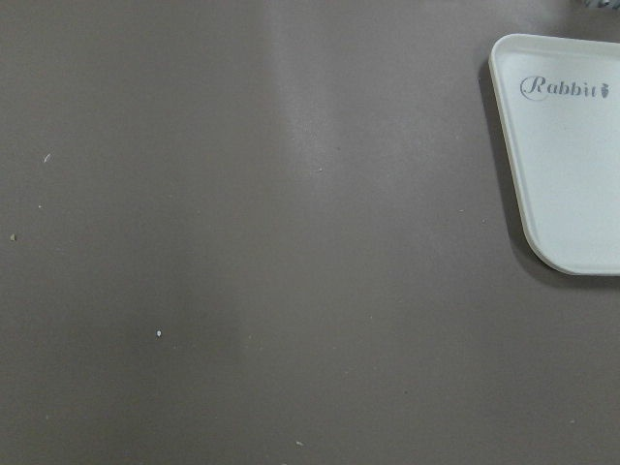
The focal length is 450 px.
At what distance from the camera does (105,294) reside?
0.284 metres

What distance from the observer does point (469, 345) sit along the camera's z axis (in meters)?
0.301

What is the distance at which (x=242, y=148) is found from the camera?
1.105ft

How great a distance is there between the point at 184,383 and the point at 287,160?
170 mm

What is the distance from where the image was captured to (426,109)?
0.372 metres

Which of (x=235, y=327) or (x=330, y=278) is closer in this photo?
(x=235, y=327)

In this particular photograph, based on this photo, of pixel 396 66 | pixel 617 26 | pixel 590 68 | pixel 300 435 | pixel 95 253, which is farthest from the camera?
pixel 617 26

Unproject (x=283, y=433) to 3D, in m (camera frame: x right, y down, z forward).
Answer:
(-0.016, 0.117, 0.267)

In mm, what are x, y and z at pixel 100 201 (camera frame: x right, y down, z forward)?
(-143, -23, 307)

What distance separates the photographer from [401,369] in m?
0.290

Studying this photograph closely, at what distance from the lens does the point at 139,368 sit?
27.0cm

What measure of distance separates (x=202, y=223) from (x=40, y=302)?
0.362 feet

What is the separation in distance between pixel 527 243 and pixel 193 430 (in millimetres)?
264

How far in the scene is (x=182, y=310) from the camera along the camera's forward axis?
28.7cm

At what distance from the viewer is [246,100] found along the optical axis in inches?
13.93

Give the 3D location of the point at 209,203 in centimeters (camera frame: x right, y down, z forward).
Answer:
(-7.1, -2.2, 31.7)

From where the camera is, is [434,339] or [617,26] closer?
[434,339]

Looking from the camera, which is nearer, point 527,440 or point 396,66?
point 527,440

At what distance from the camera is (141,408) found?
262mm

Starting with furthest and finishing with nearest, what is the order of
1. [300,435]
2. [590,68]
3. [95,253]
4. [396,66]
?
1. [590,68]
2. [396,66]
3. [95,253]
4. [300,435]

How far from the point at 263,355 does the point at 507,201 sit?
0.716 feet

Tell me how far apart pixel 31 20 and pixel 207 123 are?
170 mm

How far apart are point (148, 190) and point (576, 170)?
33.5 centimetres
